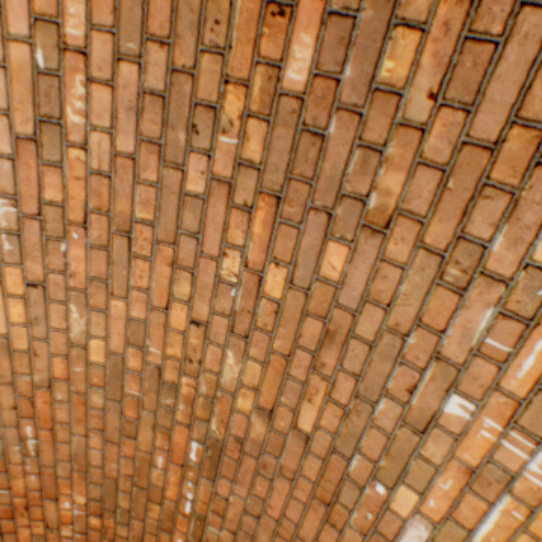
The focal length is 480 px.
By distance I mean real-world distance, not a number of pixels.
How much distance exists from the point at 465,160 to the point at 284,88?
573 mm

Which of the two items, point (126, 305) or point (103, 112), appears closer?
point (103, 112)

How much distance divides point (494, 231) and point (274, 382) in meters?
1.01

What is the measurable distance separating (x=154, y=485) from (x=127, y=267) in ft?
4.45

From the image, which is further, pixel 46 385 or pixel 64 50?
pixel 46 385

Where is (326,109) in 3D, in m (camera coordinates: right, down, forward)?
(0.16, -0.48, 1.55)

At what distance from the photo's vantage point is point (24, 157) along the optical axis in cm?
177

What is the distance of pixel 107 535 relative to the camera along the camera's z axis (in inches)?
113

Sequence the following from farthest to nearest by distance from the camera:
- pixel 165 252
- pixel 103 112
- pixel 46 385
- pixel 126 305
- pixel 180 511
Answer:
pixel 180 511 > pixel 46 385 > pixel 126 305 > pixel 165 252 > pixel 103 112

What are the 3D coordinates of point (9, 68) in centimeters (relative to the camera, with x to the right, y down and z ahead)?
(-90, -68, 163)

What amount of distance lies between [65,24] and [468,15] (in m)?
1.19

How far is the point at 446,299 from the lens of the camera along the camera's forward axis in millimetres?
1547

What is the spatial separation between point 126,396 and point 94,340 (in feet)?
1.15

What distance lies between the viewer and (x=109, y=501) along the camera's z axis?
8.87ft

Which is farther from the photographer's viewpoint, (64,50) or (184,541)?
(184,541)

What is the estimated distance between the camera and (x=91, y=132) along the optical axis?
5.68 ft

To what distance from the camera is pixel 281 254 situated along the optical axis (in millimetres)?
1784

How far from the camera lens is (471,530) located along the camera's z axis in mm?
1677

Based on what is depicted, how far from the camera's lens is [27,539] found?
289 centimetres

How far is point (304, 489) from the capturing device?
213cm

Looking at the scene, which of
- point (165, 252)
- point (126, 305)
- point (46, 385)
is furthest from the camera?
point (46, 385)

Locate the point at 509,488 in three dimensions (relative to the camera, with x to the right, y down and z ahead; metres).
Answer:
(0.74, 0.69, 1.56)

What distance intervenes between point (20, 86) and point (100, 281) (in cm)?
78
